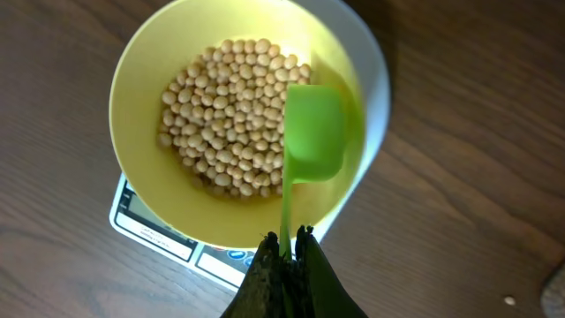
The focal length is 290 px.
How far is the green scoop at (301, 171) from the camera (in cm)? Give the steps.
Actual span ≈ 2.1 cm
Edge pixels: (282, 171), (335, 173)
Apparent span = sqrt((335 - 282)^2 + (173 - 171)^2) = 53 px
Distance = focal length * actual span / apparent span = 290 * 2.1 / 53 = 11.5 cm
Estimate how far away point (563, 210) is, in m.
0.206
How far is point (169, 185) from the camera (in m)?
0.156
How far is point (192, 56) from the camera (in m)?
0.153
